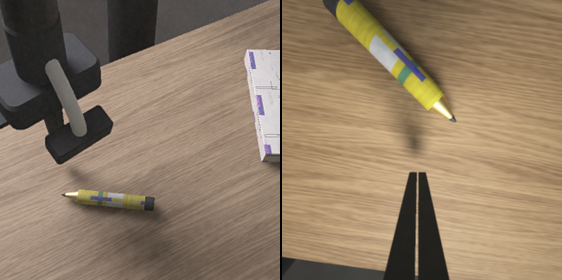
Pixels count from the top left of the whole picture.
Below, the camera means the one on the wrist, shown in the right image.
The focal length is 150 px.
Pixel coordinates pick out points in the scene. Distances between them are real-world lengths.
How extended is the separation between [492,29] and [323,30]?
114 mm

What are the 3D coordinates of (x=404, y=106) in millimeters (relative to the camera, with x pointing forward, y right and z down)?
(110, -14, -25)

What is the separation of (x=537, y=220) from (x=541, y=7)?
0.164m

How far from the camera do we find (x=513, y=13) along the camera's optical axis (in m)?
0.100

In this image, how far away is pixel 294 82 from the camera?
0.339 ft

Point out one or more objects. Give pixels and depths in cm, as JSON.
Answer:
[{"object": "marker", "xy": [384, 48], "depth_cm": 8.7}]

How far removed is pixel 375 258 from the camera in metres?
0.138

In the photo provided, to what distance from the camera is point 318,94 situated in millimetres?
105

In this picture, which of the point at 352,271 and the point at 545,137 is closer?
the point at 545,137

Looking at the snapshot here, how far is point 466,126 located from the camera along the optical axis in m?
0.114

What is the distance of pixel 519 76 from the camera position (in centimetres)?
10.8

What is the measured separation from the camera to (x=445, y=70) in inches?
4.16

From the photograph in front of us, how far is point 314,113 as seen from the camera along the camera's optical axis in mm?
108

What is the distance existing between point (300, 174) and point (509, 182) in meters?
0.178

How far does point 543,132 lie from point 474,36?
8.8 centimetres

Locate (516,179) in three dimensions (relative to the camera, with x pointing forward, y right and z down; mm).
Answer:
(125, 79, 34)
